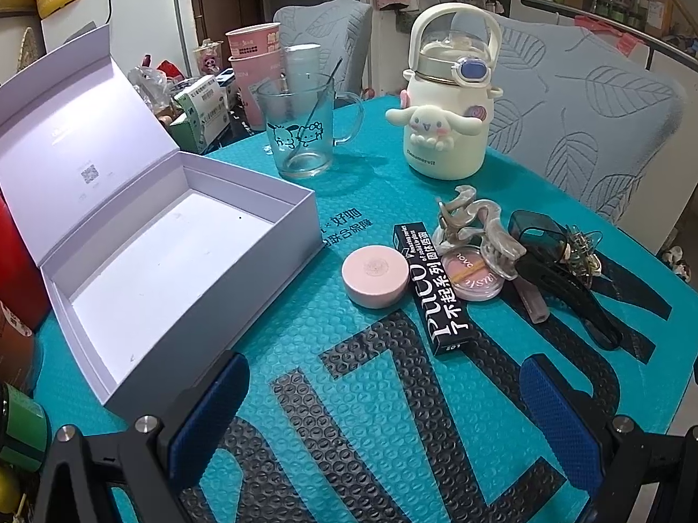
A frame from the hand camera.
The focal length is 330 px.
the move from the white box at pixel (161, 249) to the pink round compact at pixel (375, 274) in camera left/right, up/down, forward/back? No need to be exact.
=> Right: 22 cm / down: 2 cm / back: 5 cm.
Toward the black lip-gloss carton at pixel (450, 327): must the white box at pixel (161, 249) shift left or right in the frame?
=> Right.
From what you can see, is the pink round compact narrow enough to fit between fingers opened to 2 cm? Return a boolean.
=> False
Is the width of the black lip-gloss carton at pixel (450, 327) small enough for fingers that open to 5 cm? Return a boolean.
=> True
